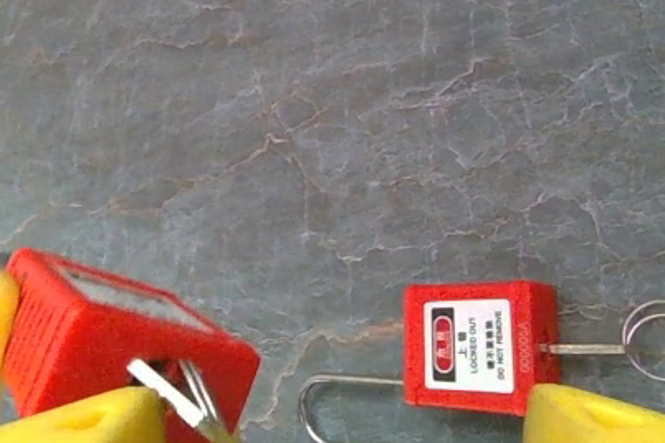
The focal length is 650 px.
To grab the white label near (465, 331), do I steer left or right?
Should be right.
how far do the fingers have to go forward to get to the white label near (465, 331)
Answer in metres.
0.090 metres ahead.
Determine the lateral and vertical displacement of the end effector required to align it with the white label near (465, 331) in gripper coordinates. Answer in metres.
It's 0.038 metres to the right and 0.059 metres down.
